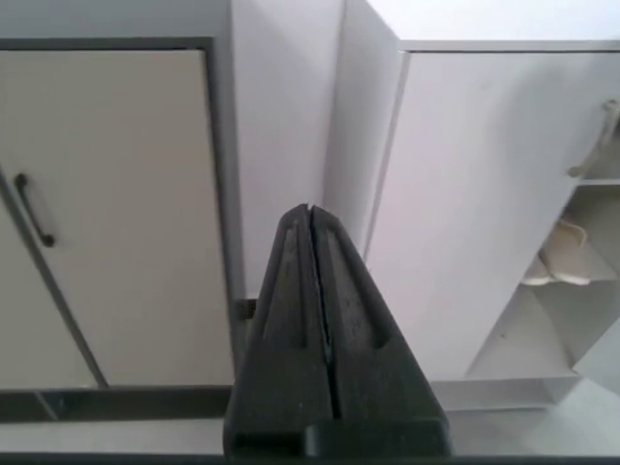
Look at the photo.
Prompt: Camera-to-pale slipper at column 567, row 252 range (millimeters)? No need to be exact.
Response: 771

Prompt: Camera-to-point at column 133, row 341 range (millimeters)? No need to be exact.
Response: 652

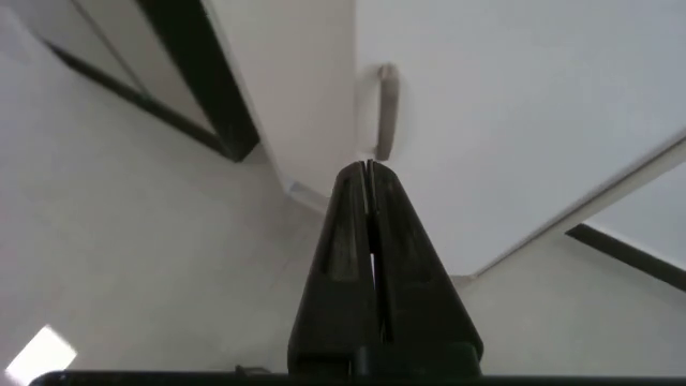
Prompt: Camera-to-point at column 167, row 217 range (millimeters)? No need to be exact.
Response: 984

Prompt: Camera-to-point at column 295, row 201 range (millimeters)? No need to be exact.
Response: 975

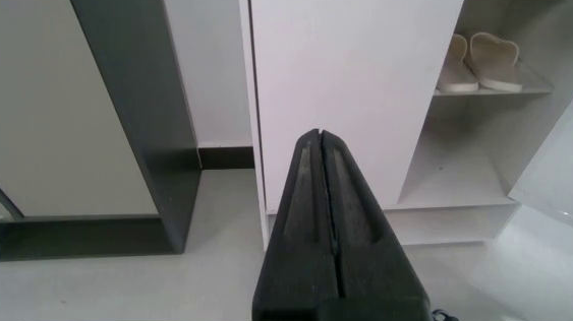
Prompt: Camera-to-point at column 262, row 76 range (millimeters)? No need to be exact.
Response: 422

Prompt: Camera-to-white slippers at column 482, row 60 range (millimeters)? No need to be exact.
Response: 553

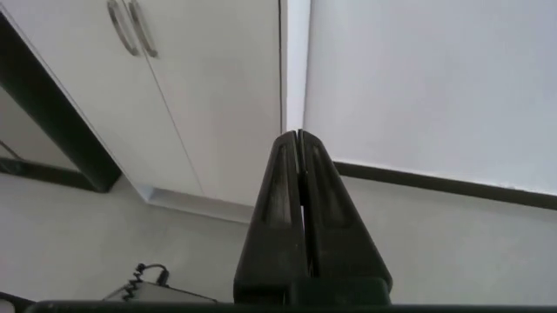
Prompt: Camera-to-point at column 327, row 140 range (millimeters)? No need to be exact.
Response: 1006

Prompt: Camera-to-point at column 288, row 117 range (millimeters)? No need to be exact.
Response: 721

